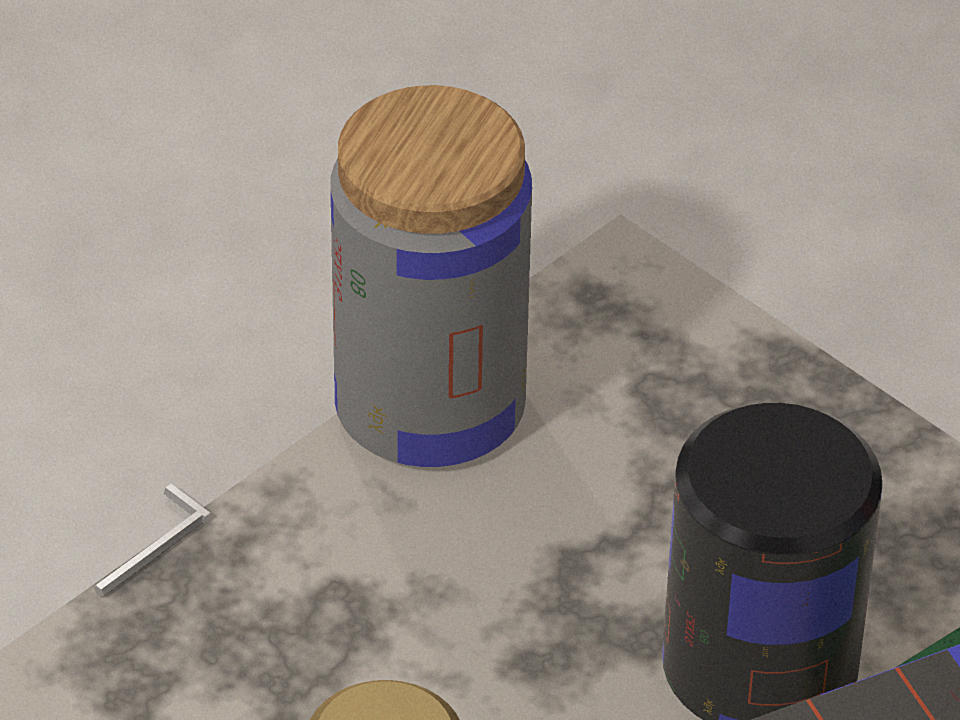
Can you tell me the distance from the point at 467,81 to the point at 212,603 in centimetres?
31.9

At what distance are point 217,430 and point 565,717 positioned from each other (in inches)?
7.89

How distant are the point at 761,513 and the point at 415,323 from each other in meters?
0.173

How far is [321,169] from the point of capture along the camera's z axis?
164.4 cm

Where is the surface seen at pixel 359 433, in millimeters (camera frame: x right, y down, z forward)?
(-48, 29, 1517)

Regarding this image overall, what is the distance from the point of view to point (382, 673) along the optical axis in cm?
144.7

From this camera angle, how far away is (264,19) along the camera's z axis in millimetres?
1712

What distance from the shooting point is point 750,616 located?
1.376 metres

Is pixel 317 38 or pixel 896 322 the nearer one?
pixel 896 322

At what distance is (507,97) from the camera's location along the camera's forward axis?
1.678 m

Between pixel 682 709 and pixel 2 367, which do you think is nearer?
pixel 682 709

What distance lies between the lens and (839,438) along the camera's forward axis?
138.4cm

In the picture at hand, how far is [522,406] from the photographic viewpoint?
1.529 meters

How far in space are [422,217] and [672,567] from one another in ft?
0.521

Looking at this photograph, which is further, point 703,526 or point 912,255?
point 912,255

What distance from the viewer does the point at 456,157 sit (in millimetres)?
1438

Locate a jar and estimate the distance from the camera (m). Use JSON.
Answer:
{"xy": [430, 275], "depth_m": 1.439}

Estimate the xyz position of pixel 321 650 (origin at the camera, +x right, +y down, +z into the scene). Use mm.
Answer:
(-60, 110, 1455)
